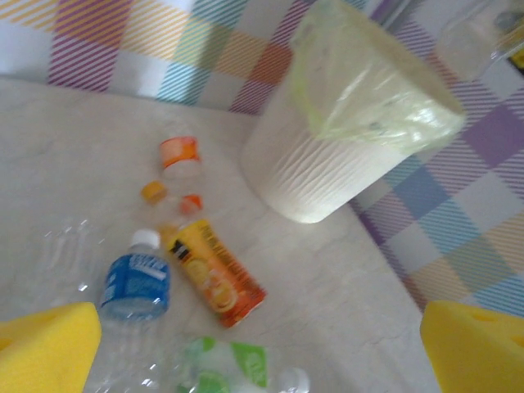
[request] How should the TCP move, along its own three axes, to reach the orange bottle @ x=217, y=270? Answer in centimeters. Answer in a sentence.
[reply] Move 4.6 cm to the left, 16.4 cm down and 22.6 cm forward.
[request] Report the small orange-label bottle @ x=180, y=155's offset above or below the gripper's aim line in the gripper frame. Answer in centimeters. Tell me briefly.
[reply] It's 7.6 cm down in the gripper's frame.
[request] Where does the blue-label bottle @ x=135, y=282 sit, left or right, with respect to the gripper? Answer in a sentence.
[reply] For alignment with the blue-label bottle @ x=135, y=282, the direction of travel is left.
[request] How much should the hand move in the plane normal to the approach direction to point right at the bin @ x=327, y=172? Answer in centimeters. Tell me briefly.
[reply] Go 10.8 cm to the right and 11.0 cm down.
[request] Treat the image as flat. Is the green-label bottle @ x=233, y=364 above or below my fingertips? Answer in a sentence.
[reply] In the image, the green-label bottle @ x=233, y=364 is below the fingertips.
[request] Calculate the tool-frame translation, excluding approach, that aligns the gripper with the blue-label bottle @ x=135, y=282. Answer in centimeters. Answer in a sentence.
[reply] It's 11.4 cm to the left and 13.1 cm down in the gripper's frame.
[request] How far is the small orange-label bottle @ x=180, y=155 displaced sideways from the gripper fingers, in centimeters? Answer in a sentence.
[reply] In the left-right direction, the small orange-label bottle @ x=180, y=155 is displaced from the claw by 11.0 cm to the left.
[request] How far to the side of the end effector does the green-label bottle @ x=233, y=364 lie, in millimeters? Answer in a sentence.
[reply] Seen from the wrist camera, the green-label bottle @ x=233, y=364 is offset from the fingertips by 23 mm to the left.
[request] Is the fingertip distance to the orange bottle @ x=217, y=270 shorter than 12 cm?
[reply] Nope
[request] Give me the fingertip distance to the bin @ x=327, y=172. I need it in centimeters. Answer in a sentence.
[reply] Distance from the claw tips to the bin @ x=327, y=172 is estimated at 42.2 cm.
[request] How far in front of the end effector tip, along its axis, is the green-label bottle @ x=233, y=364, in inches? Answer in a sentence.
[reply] The along-axis distance from the fingertips to the green-label bottle @ x=233, y=364 works out to 5.4 in.
